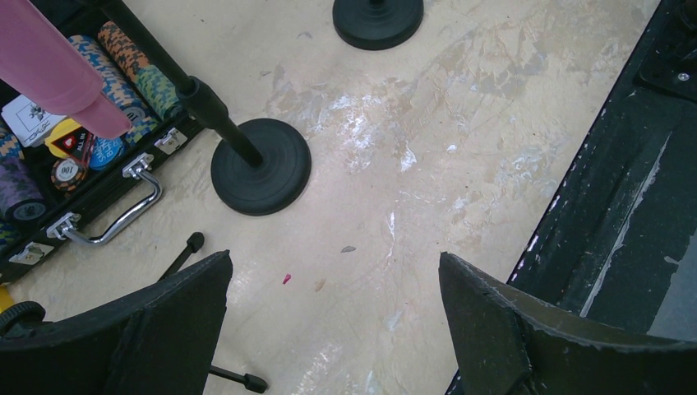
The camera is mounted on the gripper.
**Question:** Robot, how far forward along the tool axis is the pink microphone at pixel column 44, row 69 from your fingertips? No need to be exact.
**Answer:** 7 cm.

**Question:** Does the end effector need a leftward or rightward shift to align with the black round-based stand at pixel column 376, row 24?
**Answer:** Right.

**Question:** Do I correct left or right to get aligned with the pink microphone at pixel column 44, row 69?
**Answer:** Left.

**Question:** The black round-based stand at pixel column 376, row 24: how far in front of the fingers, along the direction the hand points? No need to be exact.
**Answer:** 34 cm.

